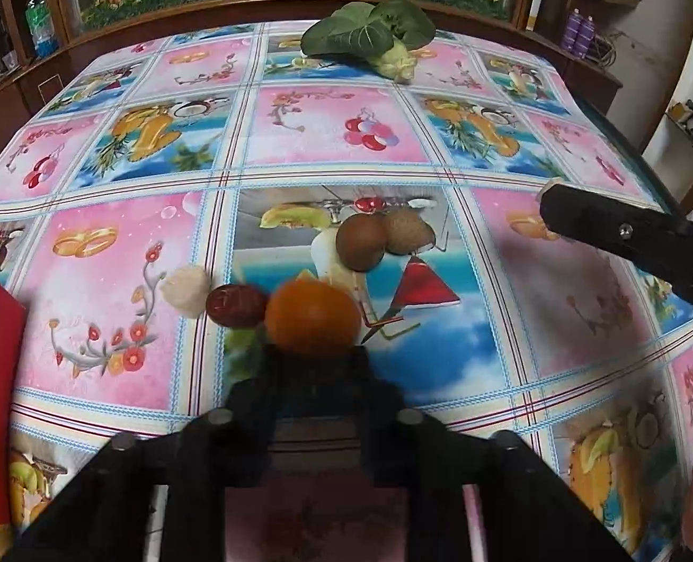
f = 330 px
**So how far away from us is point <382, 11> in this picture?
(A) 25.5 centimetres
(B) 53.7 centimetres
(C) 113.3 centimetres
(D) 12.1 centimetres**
A

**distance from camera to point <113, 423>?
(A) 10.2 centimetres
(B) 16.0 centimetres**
A

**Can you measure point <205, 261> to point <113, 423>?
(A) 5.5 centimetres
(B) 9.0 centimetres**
B

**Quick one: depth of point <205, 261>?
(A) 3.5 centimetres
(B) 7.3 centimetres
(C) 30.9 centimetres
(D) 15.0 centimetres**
D

